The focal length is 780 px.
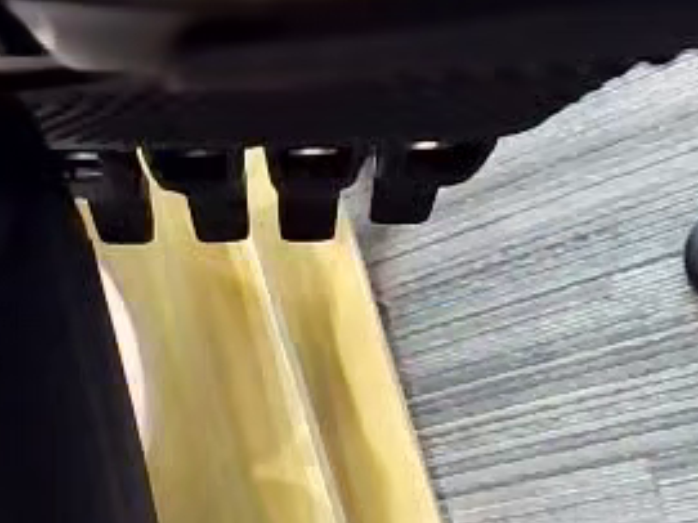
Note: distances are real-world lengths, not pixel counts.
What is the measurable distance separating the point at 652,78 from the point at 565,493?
0.282 m

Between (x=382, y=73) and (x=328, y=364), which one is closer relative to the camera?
(x=382, y=73)

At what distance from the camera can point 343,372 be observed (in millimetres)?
498

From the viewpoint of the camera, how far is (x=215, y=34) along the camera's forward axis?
0.175ft

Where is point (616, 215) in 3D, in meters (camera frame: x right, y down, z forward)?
(0.176, -0.028, 0.561)

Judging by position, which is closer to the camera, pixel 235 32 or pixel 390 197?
pixel 235 32

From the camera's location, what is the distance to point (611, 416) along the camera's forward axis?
550mm

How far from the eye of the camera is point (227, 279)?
32.3 cm

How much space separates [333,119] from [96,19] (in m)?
0.026

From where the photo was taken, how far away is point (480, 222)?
1.917 ft

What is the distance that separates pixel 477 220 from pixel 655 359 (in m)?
0.150

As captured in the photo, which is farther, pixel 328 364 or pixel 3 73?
pixel 328 364

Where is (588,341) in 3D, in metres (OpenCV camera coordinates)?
(0.161, 0.057, 0.559)

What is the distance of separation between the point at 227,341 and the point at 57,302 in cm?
26.6

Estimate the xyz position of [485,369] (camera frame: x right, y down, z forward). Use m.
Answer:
(0.097, 0.080, 0.575)

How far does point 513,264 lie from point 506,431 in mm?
119

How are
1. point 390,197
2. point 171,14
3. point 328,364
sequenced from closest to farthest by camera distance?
point 171,14, point 390,197, point 328,364

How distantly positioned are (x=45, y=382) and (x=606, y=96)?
0.562m

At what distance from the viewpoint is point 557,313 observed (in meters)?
0.566

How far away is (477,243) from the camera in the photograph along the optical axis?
584 millimetres

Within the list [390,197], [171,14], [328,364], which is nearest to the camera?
[171,14]

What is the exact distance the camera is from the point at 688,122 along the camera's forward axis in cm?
55.5

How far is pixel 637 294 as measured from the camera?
1.817 ft
